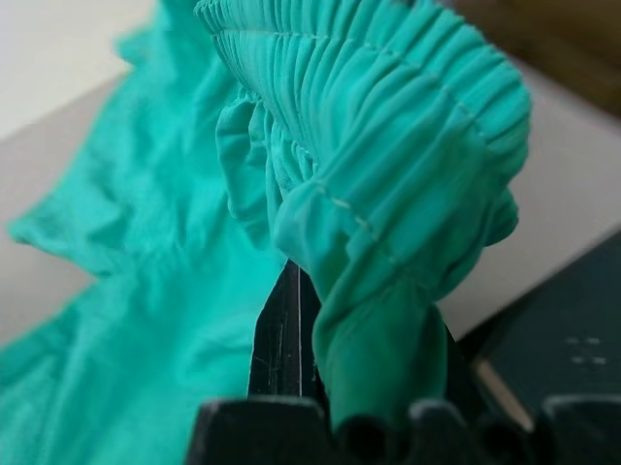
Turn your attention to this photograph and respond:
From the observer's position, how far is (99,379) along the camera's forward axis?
19.8 centimetres

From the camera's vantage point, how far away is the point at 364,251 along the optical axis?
7.1 centimetres

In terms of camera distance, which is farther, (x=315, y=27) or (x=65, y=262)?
(x=65, y=262)

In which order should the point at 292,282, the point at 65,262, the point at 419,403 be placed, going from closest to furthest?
the point at 419,403 → the point at 292,282 → the point at 65,262

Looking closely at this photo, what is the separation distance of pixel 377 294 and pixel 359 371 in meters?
0.01

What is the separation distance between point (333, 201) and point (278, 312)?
24 millimetres

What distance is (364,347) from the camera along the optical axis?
0.07 m

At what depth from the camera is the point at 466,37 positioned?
0.07 metres

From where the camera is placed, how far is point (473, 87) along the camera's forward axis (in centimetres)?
7.2

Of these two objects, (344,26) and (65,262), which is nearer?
(344,26)

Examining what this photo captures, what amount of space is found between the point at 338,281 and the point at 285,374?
0.73 inches

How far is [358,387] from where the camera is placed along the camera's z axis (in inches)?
2.50

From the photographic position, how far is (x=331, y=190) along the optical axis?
72 millimetres

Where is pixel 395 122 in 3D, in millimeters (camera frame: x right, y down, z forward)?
(17, -21, 72)

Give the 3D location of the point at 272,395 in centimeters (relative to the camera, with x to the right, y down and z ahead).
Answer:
(-0.6, 2.7, 6.4)

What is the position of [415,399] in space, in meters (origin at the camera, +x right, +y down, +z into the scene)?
(0.018, 0.028, 0.064)

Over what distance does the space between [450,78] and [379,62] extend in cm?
1.4

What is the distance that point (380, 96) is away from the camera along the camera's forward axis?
2.79 inches

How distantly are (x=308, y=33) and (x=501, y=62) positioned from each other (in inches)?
1.52

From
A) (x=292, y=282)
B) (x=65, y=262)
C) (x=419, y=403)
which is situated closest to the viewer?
(x=419, y=403)

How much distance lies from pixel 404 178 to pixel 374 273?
19 millimetres

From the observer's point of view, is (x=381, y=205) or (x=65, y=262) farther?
(x=65, y=262)

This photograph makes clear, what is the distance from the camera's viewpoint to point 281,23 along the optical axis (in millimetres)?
85
